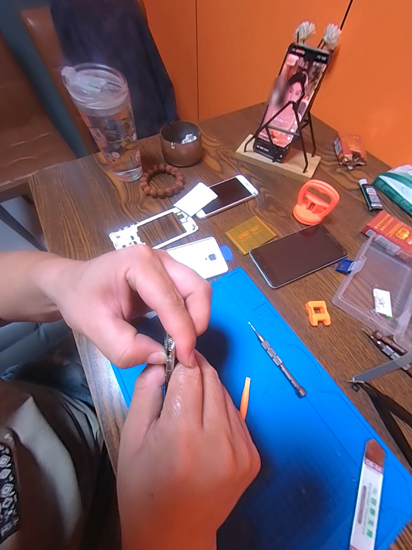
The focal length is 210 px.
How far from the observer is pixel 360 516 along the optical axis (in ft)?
0.687

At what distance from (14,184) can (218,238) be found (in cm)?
104.2

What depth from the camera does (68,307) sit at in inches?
6.08

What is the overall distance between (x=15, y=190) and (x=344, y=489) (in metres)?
1.335

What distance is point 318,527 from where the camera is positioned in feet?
0.681

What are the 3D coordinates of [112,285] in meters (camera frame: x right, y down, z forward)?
(-0.065, 0.007, 0.146)

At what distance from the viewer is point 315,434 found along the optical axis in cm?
24.1

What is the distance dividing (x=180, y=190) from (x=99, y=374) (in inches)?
13.50

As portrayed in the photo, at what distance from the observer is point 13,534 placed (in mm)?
212

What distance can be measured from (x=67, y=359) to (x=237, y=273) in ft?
1.353

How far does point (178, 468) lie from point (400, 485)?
27.4 centimetres

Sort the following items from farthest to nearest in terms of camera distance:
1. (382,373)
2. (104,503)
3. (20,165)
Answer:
1. (20,165)
2. (104,503)
3. (382,373)

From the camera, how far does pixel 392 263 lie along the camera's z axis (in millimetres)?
355

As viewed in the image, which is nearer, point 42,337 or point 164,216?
point 164,216

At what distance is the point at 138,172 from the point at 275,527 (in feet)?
1.859

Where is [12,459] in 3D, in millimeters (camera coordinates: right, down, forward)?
(-228, 217, 247)

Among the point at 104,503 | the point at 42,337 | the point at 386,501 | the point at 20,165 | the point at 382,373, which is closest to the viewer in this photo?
the point at 386,501

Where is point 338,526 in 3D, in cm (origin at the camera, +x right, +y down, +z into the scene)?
(13.0, 24.7, 20.7)

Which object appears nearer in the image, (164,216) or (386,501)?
(386,501)

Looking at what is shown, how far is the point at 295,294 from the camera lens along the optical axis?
32.3cm

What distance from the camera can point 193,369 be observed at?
14.4 cm

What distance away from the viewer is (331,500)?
21.6 centimetres

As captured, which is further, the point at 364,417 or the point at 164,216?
the point at 164,216
